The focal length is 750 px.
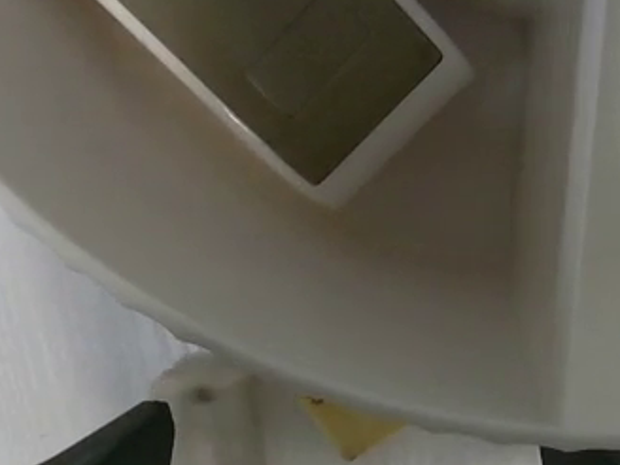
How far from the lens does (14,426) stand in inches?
7.19

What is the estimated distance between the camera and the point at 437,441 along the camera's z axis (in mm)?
160

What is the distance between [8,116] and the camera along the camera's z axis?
0.268 ft

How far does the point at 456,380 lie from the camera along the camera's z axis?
7.9cm

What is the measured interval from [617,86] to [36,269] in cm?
13.0

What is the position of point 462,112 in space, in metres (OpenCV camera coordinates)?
(0.027, -0.021, 0.133)

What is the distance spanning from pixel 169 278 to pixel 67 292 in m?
0.104

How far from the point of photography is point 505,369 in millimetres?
82

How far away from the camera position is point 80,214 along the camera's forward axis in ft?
0.259

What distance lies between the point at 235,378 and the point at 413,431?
0.136ft

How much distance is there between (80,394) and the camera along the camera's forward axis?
0.177 m

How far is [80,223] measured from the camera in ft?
0.254

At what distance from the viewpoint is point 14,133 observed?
8.1cm

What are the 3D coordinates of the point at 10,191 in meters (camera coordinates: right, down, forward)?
(-0.029, -0.004, 0.074)

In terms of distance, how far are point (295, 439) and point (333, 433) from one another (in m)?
0.010

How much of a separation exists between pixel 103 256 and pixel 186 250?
1.1cm

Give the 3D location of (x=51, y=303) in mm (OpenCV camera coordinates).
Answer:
(-59, 17, 175)

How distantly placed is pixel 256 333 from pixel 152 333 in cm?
9.9
